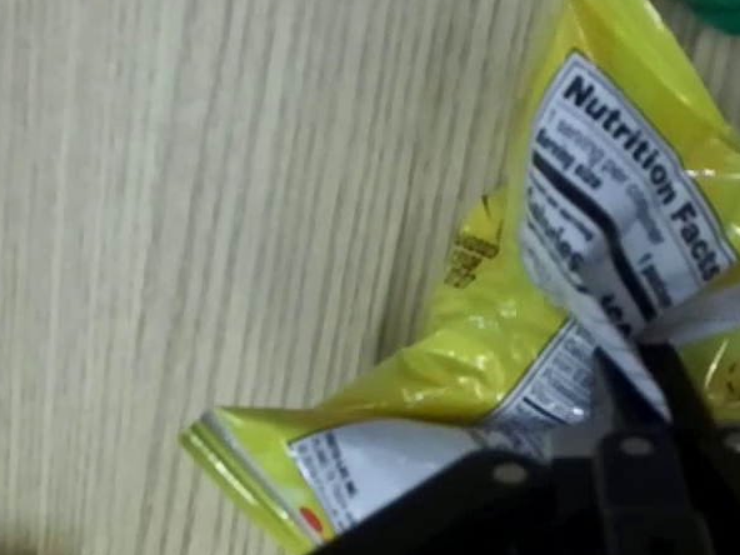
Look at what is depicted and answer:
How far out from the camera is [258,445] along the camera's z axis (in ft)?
0.565

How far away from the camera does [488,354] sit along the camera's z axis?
169 mm

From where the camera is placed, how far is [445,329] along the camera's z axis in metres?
0.176

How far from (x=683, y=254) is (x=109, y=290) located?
0.129 metres

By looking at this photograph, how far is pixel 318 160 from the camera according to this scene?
0.200 metres

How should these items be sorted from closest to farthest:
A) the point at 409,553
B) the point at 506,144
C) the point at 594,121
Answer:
the point at 409,553
the point at 594,121
the point at 506,144

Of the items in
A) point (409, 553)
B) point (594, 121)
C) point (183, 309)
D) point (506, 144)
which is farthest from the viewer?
point (183, 309)

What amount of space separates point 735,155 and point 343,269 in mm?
89

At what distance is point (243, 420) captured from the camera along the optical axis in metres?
0.171

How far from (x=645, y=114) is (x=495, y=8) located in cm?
5.0

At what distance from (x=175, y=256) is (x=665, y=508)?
0.138 metres

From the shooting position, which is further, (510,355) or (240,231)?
(240,231)

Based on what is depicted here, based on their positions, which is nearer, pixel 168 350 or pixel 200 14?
pixel 200 14

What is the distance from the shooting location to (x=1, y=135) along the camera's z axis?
0.692 feet

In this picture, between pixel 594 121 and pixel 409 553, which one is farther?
pixel 594 121

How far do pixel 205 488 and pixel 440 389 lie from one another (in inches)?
3.20

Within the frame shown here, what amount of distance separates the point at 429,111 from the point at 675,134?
0.059m

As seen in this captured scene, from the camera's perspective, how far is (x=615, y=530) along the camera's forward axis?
3.79 inches

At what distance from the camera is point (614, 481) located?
0.358 ft

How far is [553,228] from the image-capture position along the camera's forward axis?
15.3cm

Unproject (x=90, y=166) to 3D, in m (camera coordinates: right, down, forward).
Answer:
(-0.060, -0.024, 0.209)

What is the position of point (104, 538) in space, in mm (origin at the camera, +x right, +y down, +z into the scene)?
(-65, 65, 234)

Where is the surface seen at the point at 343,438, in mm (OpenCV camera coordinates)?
(-5, 29, 165)
